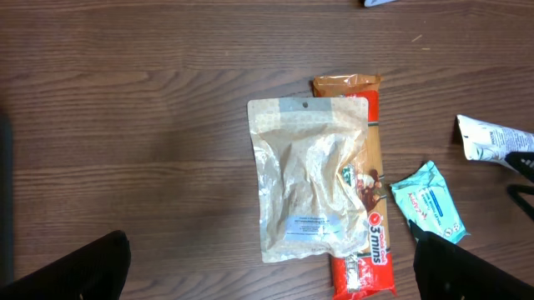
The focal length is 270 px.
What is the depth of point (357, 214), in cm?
35.6
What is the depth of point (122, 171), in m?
0.363
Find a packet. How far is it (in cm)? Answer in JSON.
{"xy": [309, 130], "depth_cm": 35.5}
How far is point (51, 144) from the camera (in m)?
0.351
